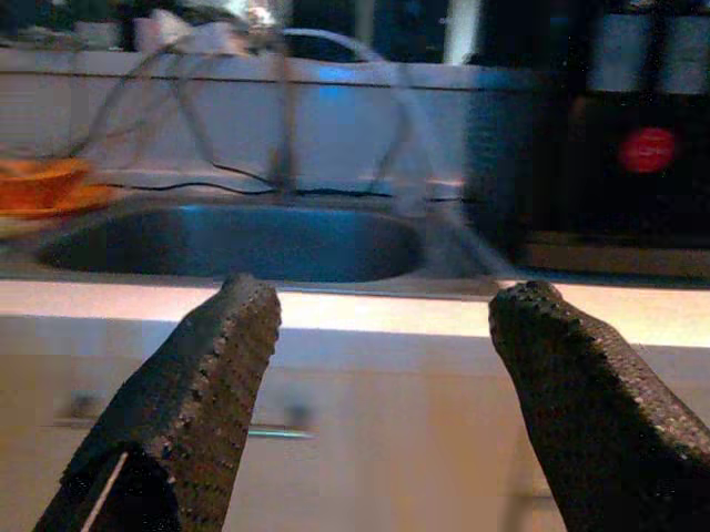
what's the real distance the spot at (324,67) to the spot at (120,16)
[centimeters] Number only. 37.1
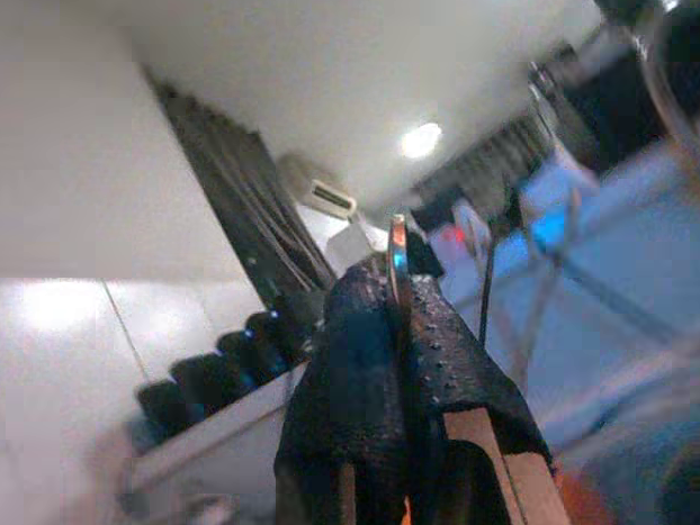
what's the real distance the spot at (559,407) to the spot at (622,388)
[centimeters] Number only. 6.9
